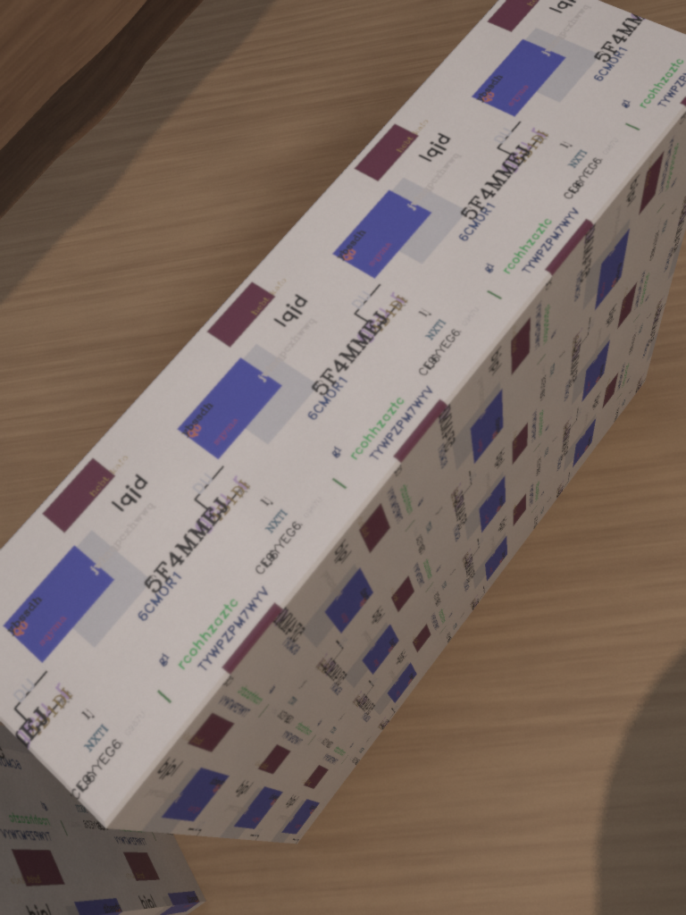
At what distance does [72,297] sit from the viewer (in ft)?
1.391

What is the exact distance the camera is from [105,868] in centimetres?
25.1

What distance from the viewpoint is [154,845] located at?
29.7 cm

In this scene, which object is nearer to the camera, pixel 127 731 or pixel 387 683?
pixel 127 731

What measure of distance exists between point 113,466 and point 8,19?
13.4 centimetres

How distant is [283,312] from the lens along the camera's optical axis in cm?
20.4

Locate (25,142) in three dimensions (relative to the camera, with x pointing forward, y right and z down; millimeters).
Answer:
(308, -106, -105)

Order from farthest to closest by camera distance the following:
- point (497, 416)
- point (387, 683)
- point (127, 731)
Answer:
point (387, 683) > point (497, 416) > point (127, 731)

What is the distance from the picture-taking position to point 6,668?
0.182 meters

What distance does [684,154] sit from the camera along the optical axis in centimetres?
22.7

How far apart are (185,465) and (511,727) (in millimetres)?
178

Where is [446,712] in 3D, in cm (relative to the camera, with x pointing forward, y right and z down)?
(32.2, 3.6, 8.9)

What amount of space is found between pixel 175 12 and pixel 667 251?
0.197 meters

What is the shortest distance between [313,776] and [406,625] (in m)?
0.056

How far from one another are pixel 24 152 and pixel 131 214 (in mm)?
128

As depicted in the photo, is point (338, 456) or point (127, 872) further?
point (127, 872)

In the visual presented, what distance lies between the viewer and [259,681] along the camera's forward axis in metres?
0.190

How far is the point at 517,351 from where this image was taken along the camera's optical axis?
20.7 cm

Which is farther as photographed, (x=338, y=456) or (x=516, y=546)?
(x=516, y=546)

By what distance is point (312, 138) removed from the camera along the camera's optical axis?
43.7cm

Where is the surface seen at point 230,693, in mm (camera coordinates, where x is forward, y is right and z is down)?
(180, -22, 46)

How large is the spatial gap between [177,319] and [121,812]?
0.273 m

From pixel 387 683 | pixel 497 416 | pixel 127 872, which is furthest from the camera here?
pixel 387 683
